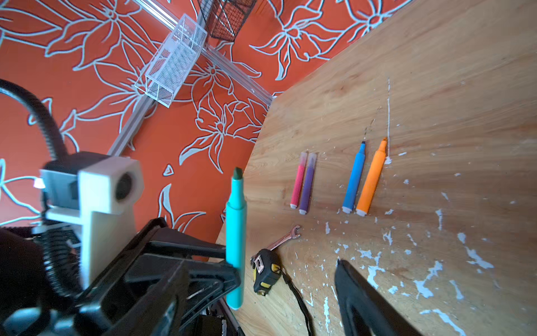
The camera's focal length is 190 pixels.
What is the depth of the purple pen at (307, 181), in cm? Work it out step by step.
True size ≈ 13.6 cm
Edge pixels: (302, 214), (312, 153)
Apparent size = √((312 - 302)² + (214 - 153)²) = 62 px
Depth = focal length · true size / apparent size = 190 · 13.6 / 62 = 41.7 cm
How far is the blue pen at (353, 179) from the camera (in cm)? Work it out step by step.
True size ≈ 12.2 cm
Edge pixels: (346, 213), (363, 141)
Apparent size = √((363 - 346)² + (213 - 141)²) = 74 px
Depth = focal length · true size / apparent size = 190 · 12.2 / 74 = 31.3 cm
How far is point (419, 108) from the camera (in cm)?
28.4
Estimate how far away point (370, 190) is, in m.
0.281
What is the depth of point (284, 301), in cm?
33.2
